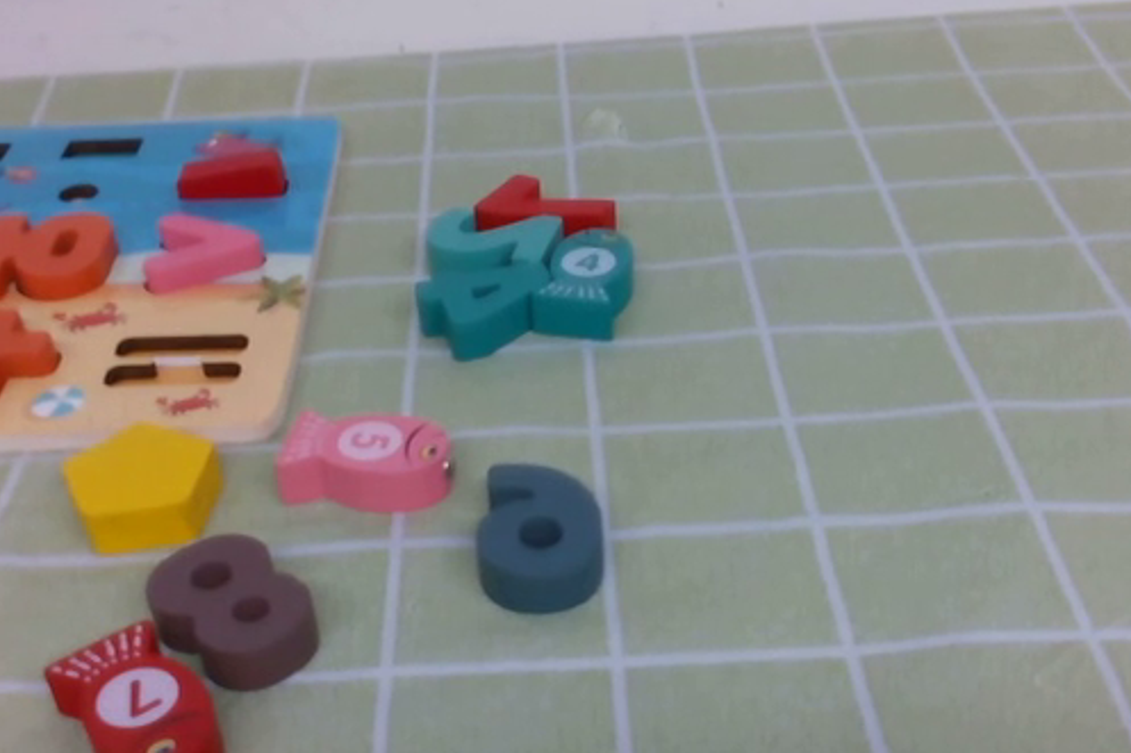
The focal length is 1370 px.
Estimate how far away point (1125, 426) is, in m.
0.415
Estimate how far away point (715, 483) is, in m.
0.398
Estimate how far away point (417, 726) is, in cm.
33.4
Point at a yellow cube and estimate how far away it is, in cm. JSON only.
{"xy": [144, 490], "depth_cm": 37.7}
